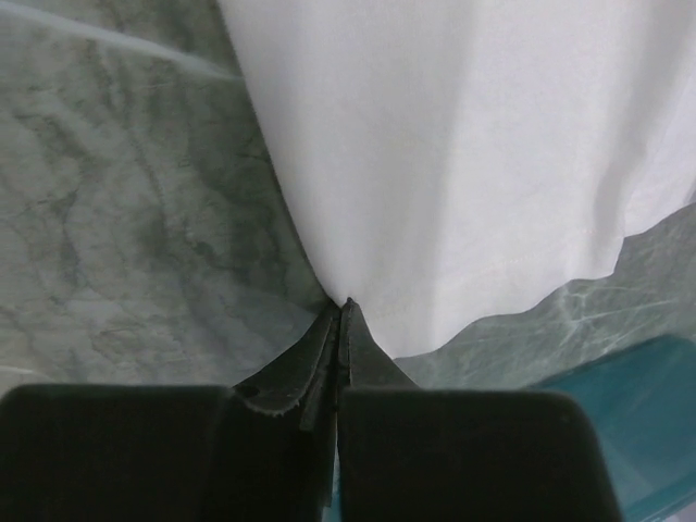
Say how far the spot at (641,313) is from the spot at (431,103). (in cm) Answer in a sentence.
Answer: In the real scene, the spot at (641,313) and the spot at (431,103) are separated by 24.0cm, point to point.
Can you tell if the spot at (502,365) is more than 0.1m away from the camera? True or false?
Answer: true
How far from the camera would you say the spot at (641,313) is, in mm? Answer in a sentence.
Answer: The camera sees the spot at (641,313) at a depth of 271mm.
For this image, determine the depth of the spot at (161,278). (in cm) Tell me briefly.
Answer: The spot at (161,278) sits 11.4cm from the camera.
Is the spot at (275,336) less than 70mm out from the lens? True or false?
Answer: false
